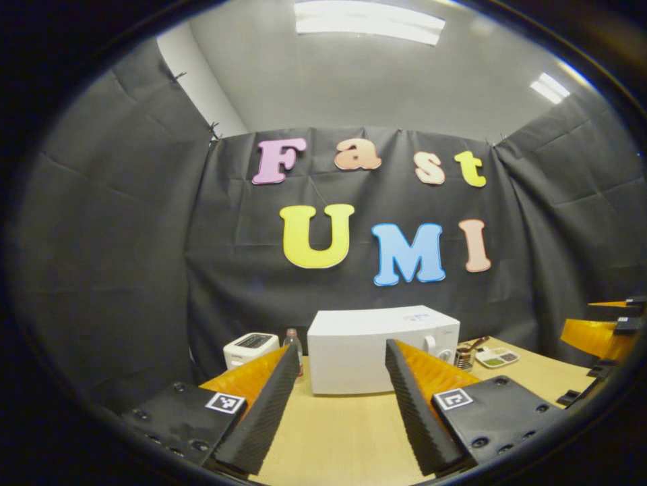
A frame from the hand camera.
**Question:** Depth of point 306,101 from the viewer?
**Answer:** 210.8 cm.

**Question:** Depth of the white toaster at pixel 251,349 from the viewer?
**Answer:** 57.3 cm.

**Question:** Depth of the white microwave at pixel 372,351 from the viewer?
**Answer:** 50.3 cm.

